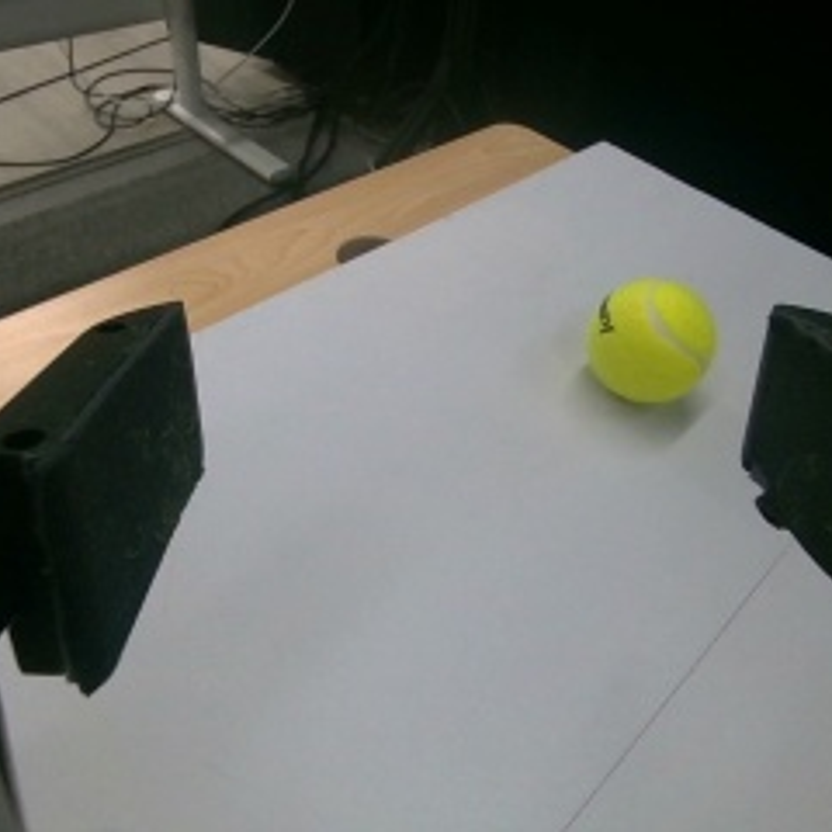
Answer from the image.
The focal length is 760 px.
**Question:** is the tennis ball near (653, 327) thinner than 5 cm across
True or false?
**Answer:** False

